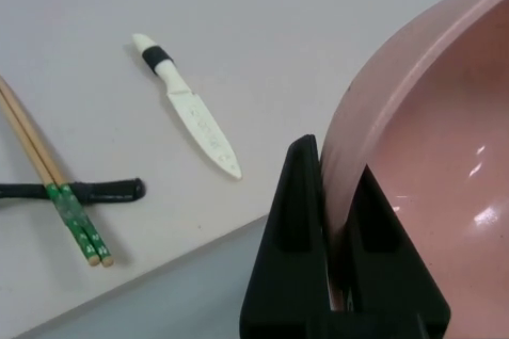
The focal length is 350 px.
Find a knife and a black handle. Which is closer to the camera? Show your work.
Knife: pixel (187, 101), depth ≈ 33.7 cm
Black handle: pixel (123, 191), depth ≈ 27.0 cm
Compare the depths: 27.0 < 33.7
Closer: black handle
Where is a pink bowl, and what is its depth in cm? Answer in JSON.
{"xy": [488, 116], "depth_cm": 14.5}
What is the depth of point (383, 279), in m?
0.071
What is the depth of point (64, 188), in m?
0.246
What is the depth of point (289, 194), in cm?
9.4
